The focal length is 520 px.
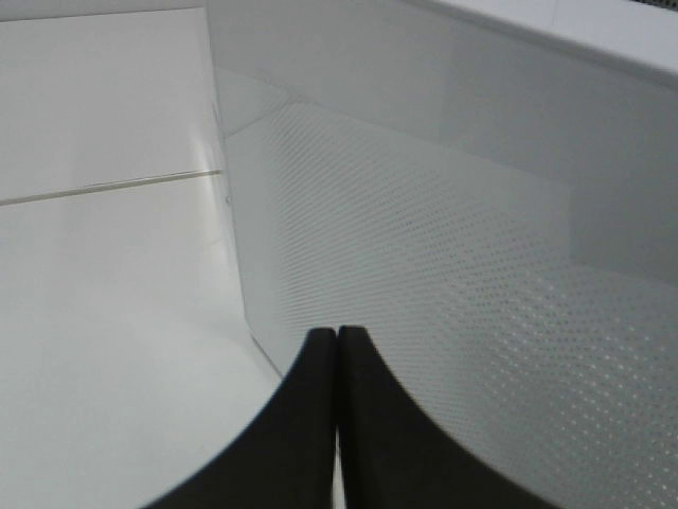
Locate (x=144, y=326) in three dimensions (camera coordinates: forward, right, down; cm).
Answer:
(36.1, -13.2, 6.5)

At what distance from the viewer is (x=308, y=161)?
0.187m

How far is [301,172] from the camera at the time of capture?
0.194 metres

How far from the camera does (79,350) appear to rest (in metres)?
0.350

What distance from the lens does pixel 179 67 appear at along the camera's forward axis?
2.104 feet

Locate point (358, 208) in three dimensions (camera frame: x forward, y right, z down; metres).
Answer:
(0.173, 0.007, -0.008)

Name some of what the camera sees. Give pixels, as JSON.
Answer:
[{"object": "door", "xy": [445, 276]}]

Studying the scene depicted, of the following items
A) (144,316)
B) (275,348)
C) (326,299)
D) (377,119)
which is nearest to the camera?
(377,119)

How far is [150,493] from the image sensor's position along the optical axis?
27.9 centimetres

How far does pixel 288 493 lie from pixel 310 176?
0.456 feet

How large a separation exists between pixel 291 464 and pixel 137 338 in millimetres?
318

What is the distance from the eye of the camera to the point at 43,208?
0.442 metres

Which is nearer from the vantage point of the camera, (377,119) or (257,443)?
(257,443)

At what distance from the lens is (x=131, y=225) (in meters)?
0.425

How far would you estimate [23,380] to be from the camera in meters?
0.338

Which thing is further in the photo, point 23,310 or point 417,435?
point 23,310

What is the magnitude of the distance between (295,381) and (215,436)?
241 mm

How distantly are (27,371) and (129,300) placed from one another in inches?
2.94
